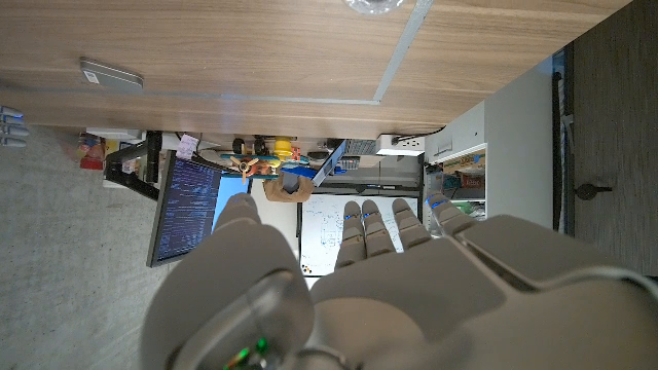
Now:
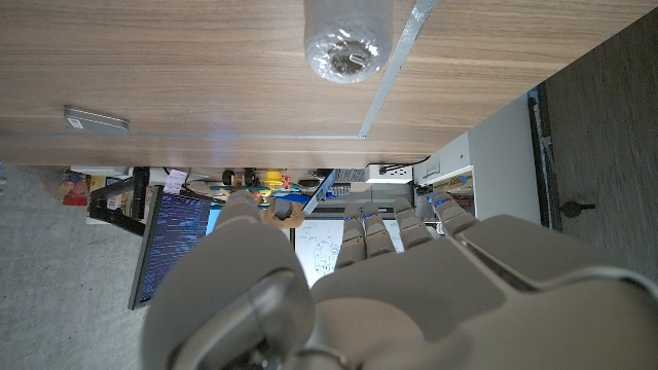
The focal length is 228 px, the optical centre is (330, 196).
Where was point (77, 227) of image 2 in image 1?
[95, 190]
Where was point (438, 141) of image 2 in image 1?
[454, 109]
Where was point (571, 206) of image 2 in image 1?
[586, 188]
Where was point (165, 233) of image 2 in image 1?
[178, 197]
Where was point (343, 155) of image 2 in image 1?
[355, 123]
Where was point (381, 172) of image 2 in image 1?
[393, 142]
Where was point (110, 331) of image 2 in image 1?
[129, 289]
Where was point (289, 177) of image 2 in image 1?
[299, 148]
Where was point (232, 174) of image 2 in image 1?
[242, 142]
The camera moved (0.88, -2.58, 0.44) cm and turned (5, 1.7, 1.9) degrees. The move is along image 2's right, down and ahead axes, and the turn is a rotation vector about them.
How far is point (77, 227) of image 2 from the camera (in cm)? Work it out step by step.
In image 1: (95, 190)
Lens distortion: small
Corrected for the turn = (95, 190) rotated by (-5, -1.7, -1.9) degrees = (80, 218)
Disparity in y = 218 − 227 = -9 px, too small to triangulate
Depth by eye ≈ 111.6 cm
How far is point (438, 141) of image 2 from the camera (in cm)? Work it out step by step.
In image 1: (454, 109)
Lens distortion: small, but non-square pixels can throw off triangulation
Depth by eye ≈ 53.9 cm
